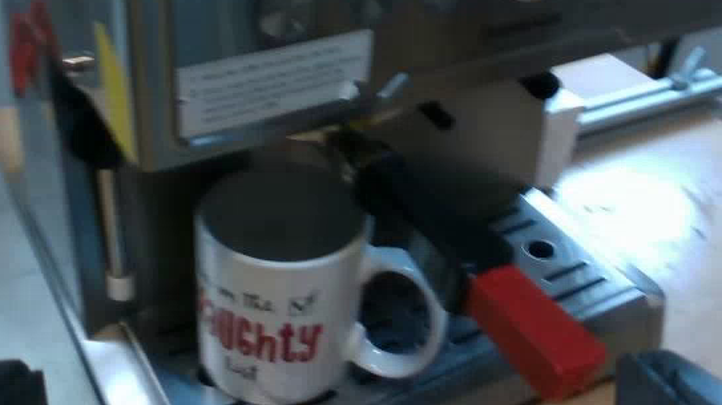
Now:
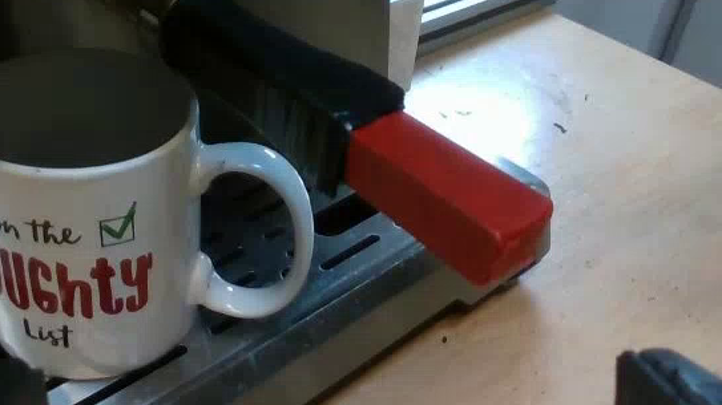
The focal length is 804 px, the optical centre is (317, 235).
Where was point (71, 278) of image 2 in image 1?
[264, 333]
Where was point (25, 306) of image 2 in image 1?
[230, 347]
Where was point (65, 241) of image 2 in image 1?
[265, 308]
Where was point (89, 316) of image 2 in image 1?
[272, 361]
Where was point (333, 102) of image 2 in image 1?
[463, 257]
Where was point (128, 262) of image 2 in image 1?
[305, 328]
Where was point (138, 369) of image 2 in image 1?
[300, 403]
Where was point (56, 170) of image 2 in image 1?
[267, 262]
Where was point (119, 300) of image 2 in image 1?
[294, 353]
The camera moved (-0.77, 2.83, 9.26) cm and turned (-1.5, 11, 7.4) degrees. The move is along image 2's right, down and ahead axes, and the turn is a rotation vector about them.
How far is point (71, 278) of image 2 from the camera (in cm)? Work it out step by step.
Same point in image 1: (264, 333)
Lens distortion: small
Without the rotation = (264, 333) rotated by (1.5, -11, -7.4) degrees = (118, 331)
Parallax in y = 331 − 278 = 53 px
Pixels from centre = 331 − 235 = 96 px
Depth = (focal length × move down − pixels from centre × move ahead) ÷ parallax = (804 × 2.83 − 96 × 9.26) ÷ 53 = (2275.32 − 888.96) ÷ 53 = 1386.36 ÷ 53 = 26.2 cm
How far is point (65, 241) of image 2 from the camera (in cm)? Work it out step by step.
Same point in image 1: (265, 308)
Lens distortion: small
Without the rotation = (265, 308) rotated by (1.5, -11, -7.4) degrees = (116, 305)
Parallax in y = 305 − 241 = 64 px
Pixels from centre = 305 − 235 = 70 px
Depth = (focal length × move down − pixels from centre × move ahead) ÷ parallax = (804 × 2.83 − 70 × 9.26) ÷ 64 = (2275.32 − 648.2) ÷ 64 = 1627.12 ÷ 64 = 25.4 cm
